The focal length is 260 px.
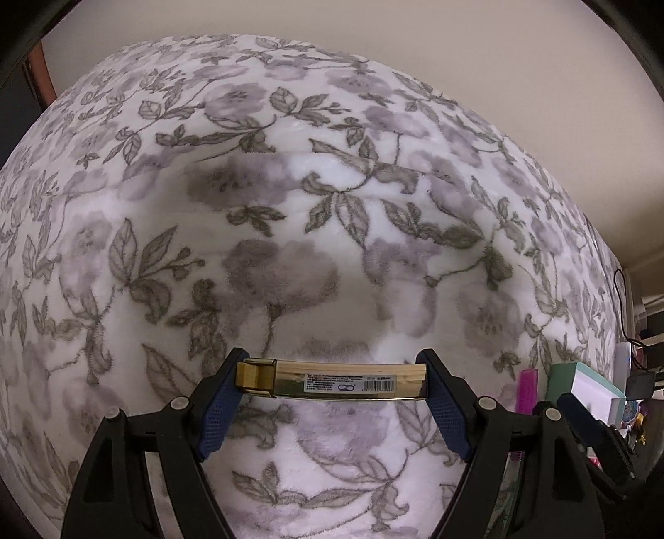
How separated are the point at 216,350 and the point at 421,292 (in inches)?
5.13

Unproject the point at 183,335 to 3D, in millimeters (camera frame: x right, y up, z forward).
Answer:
(-84, -29, 126)

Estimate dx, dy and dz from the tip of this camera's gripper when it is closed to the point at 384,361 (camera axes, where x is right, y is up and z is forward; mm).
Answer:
(32, -10, 13)

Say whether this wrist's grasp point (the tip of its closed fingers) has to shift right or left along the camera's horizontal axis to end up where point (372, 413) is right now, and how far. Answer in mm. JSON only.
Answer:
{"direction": "right", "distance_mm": 25}

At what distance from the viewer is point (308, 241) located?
0.155 meters

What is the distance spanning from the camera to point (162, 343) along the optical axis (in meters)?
0.121

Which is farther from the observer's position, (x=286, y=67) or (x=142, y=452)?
(x=286, y=67)

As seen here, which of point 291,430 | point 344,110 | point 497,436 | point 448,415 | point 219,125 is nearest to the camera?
point 497,436

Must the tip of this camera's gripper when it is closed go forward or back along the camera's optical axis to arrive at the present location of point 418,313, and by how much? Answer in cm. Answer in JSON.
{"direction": "forward", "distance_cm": 2.5}

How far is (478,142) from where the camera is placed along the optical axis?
0.230 m

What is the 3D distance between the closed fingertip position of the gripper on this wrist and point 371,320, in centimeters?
3.3

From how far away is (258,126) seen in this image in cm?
17.6

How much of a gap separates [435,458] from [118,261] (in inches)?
9.78

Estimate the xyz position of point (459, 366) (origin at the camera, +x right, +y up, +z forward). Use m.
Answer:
(0.087, -0.055, 0.151)

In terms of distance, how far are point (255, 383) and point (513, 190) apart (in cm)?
30.4

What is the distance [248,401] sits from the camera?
0.405 ft

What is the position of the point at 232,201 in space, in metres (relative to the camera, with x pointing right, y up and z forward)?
(-0.065, 0.056, 0.153)

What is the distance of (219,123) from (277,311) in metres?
0.170

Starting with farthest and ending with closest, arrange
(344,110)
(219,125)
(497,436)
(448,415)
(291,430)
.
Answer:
(344,110) > (219,125) > (291,430) > (448,415) > (497,436)

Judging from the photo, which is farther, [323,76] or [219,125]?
[323,76]

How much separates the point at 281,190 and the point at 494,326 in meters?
0.184

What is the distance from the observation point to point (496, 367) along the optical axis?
0.513ft

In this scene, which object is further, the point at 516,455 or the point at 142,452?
the point at 516,455

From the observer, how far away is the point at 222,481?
0.105 metres

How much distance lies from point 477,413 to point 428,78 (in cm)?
38.5

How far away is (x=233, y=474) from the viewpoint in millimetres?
108

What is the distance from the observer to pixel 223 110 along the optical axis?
0.177m
